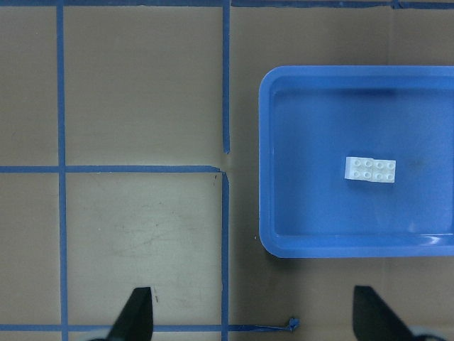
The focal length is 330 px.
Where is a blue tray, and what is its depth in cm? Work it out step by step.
Position in the image: (323, 115)
Endpoints: (356, 66), (356, 256)
Apparent size = 256 - 66 = 190 px
Real size ~ 26.2 cm
Distance = focal length * real size / apparent size = 330 * 26.2 / 190 = 45.5 cm
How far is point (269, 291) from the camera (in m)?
0.49
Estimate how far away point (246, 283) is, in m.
0.49
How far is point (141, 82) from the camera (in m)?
0.48
